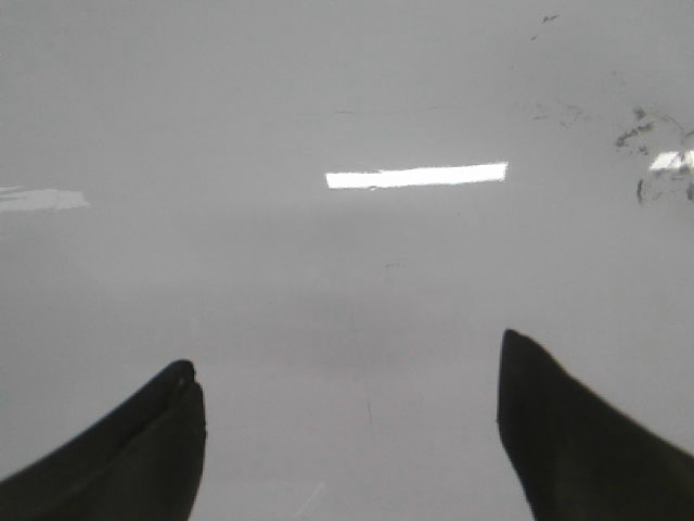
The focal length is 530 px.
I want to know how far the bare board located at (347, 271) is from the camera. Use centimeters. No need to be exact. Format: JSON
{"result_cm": 35}
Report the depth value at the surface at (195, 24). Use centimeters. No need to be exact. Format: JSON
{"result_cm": 35}
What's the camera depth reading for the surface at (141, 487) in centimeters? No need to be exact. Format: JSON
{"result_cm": 9}
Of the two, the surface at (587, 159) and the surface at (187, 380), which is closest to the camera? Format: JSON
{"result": "surface at (187, 380)"}
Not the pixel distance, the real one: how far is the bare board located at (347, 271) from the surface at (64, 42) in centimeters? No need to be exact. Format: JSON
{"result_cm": 24}
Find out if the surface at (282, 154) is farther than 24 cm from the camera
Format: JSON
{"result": true}
